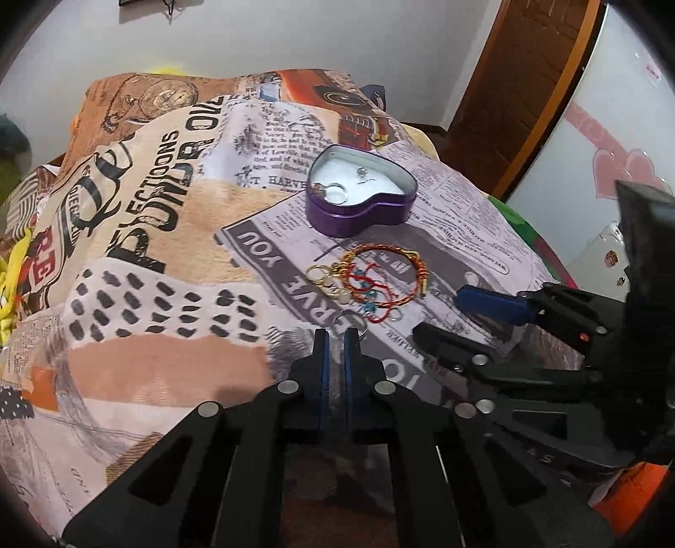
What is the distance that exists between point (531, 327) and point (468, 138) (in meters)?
2.07

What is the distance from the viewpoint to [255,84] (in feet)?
1.78

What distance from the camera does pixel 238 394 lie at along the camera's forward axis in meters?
0.10

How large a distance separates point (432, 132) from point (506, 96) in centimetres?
77.1

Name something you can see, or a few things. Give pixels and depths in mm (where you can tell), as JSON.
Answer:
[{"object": "silver ring", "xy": [349, 323]}, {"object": "purple heart-shaped tin", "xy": [382, 211], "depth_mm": 214}, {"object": "blanket", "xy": [169, 236], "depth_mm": 147}]

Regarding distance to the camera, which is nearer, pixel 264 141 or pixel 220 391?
pixel 220 391

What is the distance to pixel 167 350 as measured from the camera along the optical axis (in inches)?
4.02

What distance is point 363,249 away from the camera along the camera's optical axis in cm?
19.7

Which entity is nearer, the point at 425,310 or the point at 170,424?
the point at 170,424

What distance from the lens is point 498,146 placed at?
1462mm

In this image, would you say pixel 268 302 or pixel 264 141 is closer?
pixel 268 302

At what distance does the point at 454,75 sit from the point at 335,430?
227.7 cm

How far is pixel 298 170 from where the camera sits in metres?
0.25

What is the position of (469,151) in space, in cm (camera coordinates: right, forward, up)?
(104.4, 171.7, 96.2)

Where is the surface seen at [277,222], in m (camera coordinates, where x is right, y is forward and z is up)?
(-0.051, 0.211, 0.042)

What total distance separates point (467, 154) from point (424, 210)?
1.98 meters

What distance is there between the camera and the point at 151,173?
0.659 feet

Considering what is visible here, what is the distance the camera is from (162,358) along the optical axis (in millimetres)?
98
